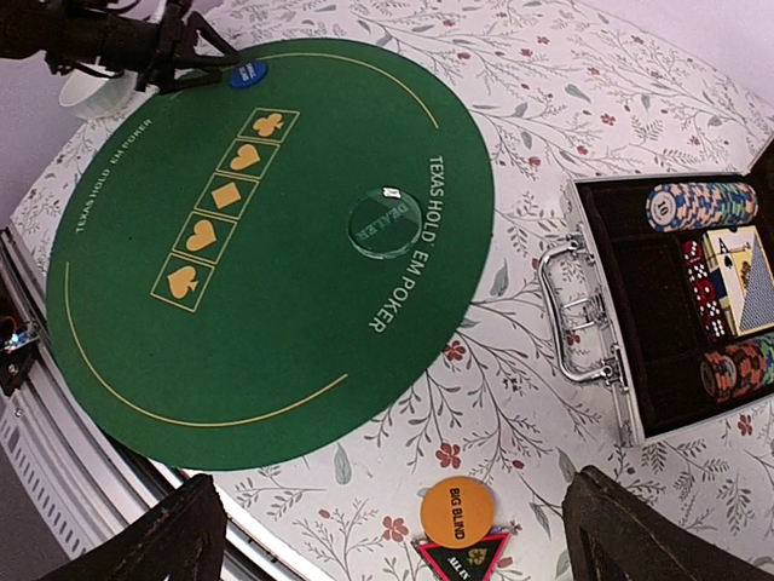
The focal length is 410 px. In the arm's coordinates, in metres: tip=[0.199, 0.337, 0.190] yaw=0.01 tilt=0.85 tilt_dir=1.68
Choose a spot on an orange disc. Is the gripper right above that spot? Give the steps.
Orange disc: at (457, 507)
Going straight down, the gripper lands at: (422, 469)
Offset right in the image ≈ 0.023 m
Offset up in the image ≈ -0.027 m
Image right, in the arm's axes = (cos(yaw), sin(yaw)) = (cos(0.01), sin(0.01)) = (1.000, 0.010)
Image up, in the arm's axes = (-sin(yaw), cos(yaw)) = (-0.010, 1.000)
Move = offset right · image right + offset up · image up = 0.023 · (1.000, 0.010) + (-0.027) · (-0.010, 1.000) = (0.023, -0.027) m
New position = tip + move = (0.199, 0.337) + (0.023, -0.027) = (0.222, 0.310) m
Distance to move = √(0.023² + (-0.027)²) = 0.035 m
Lined up (within 0.02 m)? 0.035 ≥ 0.02, so no
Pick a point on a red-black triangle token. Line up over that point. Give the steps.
Red-black triangle token: at (472, 563)
Going straight down, the gripper lands at: (422, 469)
Offset right in the image ≈ 0.031 m
Offset up in the image ≈ -0.066 m
Image right, in the arm's axes = (cos(yaw), sin(yaw)) = (cos(0.01), sin(0.01)) = (1.000, 0.010)
Image up, in the arm's axes = (-sin(yaw), cos(yaw)) = (-0.010, 1.000)
Move = offset right · image right + offset up · image up = 0.031 · (1.000, 0.010) + (-0.066) · (-0.010, 1.000) = (0.032, -0.066) m
New position = tip + move = (0.199, 0.337) + (0.032, -0.066) = (0.231, 0.271) m
Distance to move = √(0.032² + (-0.066)²) = 0.073 m
Lined up before the move (within 0.02 m)? 0.073 ≥ 0.02, so no
